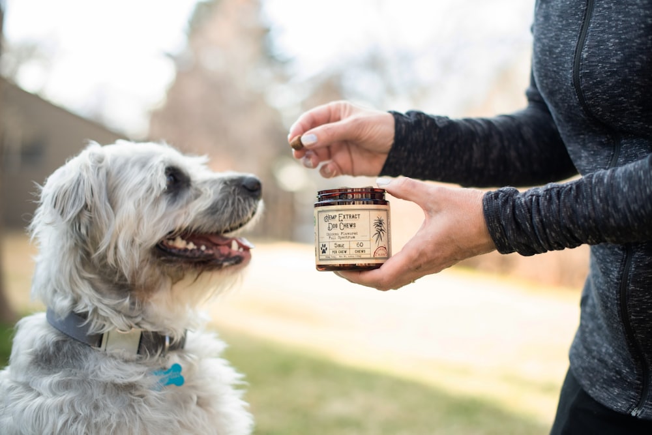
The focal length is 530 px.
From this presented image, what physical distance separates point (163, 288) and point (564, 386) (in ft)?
5.29

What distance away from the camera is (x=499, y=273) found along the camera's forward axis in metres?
10.8

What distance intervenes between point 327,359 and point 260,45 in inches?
845

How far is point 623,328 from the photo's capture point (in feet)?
5.04

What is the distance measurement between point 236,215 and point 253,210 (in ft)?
0.40

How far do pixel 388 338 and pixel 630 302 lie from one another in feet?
18.6

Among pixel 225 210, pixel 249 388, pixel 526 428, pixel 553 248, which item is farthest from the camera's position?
pixel 249 388

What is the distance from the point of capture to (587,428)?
5.52 ft

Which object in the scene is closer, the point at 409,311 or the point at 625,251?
the point at 625,251

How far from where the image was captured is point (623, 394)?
1.58 m

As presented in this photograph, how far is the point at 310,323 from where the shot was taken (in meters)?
7.73

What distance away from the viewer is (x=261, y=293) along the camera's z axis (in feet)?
30.7

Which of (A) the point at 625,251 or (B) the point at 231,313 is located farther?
(B) the point at 231,313

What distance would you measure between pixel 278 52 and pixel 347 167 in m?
25.4

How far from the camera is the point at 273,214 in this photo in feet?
60.7

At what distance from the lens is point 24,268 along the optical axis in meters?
8.84

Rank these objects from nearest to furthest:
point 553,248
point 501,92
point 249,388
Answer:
1. point 553,248
2. point 249,388
3. point 501,92

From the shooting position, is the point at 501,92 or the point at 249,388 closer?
the point at 249,388

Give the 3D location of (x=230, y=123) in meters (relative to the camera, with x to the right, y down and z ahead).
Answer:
(-4.03, -3.96, 22.30)

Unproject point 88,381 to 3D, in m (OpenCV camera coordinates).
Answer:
(-0.83, 0.58, 1.85)

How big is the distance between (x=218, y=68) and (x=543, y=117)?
22110 mm

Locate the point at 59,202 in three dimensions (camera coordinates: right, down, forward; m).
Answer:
(-1.07, -0.06, 2.13)

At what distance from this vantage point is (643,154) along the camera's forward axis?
149 cm
